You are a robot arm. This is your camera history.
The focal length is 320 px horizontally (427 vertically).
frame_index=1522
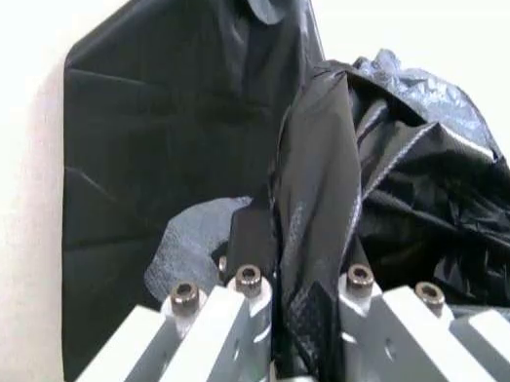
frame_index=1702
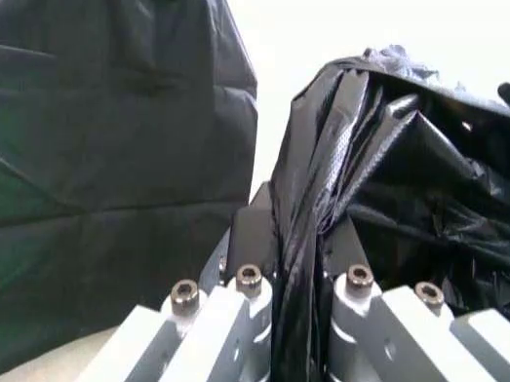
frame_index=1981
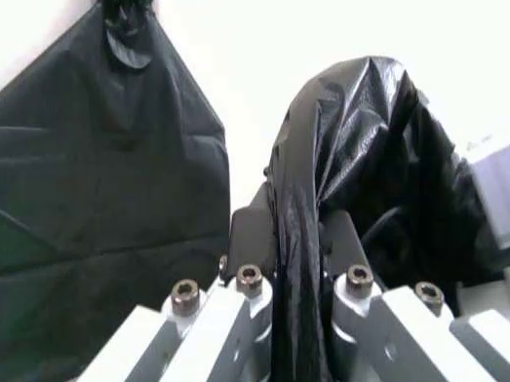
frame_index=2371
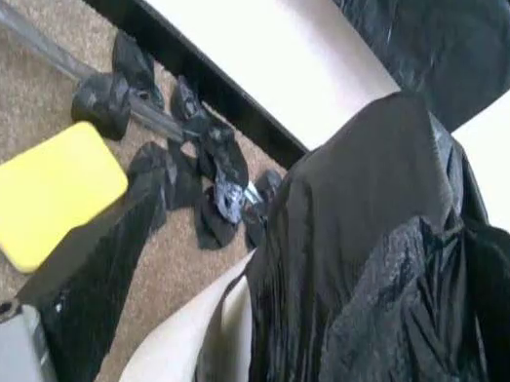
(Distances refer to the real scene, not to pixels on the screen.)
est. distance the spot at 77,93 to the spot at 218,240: 21 cm
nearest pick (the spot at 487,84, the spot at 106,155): The spot at 106,155
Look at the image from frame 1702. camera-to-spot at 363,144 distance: 13 cm
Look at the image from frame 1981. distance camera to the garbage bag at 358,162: 14 cm
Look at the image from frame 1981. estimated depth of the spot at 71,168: 38 cm
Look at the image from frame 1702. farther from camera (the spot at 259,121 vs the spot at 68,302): The spot at 259,121
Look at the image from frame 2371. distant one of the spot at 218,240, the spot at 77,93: The spot at 218,240
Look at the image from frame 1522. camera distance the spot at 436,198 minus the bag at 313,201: 7 cm
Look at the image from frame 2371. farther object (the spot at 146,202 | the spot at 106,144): The spot at 106,144
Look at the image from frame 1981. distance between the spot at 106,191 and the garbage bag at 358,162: 36 cm
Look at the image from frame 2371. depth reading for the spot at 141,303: 34 cm
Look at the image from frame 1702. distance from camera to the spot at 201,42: 36 cm
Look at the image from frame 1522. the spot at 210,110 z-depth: 31 cm
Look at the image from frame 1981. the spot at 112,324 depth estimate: 42 cm
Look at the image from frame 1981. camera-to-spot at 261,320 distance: 9 cm
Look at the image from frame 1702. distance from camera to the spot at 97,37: 30 cm
